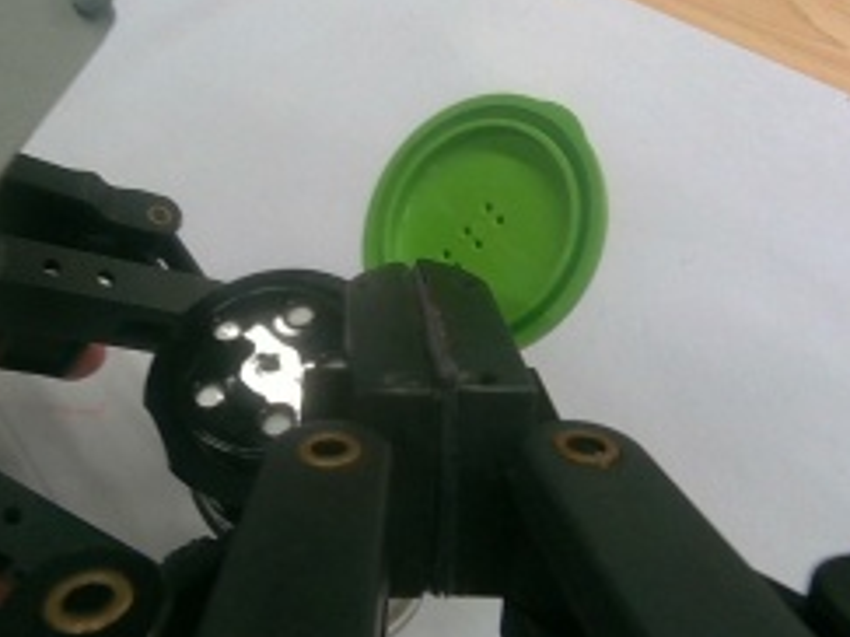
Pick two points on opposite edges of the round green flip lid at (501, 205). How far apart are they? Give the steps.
Actual span: about 3.5 cm
Opposite edges: (401, 155), (598, 253)
Span in pixels = sqrt((598 - 401)^2 + (253 - 155)^2) = 220 px
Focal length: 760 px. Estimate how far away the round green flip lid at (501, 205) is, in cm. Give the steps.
Depth = focal length * actual span / span in pixels = 760 * 3.5 / 220 = 12.1 cm
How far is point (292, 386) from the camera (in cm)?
11.7
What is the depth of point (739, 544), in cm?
19.2
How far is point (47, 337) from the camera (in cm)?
15.2
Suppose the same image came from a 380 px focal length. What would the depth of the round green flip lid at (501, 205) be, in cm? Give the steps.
Depth = focal length * actual span / span in pixels = 380 * 3.5 / 220 = 6.0 cm
